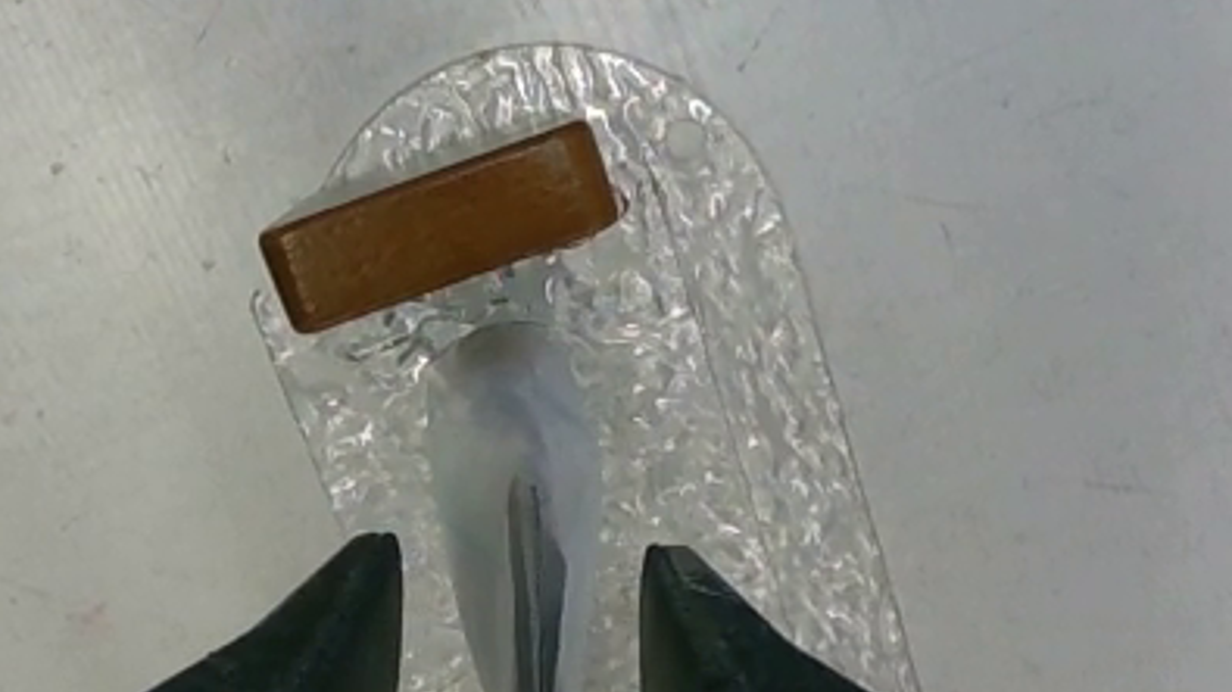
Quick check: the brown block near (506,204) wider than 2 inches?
no
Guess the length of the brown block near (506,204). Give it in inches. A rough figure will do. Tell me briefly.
Probably 2 inches.
